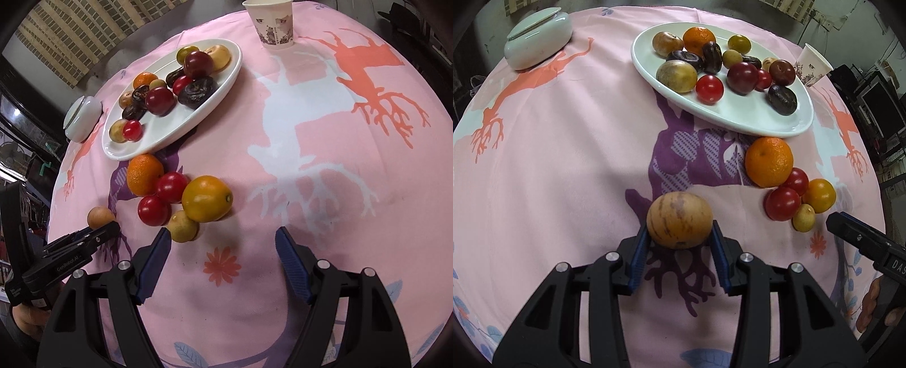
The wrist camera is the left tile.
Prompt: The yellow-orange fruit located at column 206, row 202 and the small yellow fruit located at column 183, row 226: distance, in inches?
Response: Looks like 1.3in.

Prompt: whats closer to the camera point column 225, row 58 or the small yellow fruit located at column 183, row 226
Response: The small yellow fruit located at column 183, row 226, I think.

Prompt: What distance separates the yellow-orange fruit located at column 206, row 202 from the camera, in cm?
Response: Roughly 12.4cm.

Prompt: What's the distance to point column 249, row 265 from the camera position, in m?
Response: Somewhere near 0.125m.

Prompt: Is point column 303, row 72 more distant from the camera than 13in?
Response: no

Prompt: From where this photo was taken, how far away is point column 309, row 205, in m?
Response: 0.121m or so.

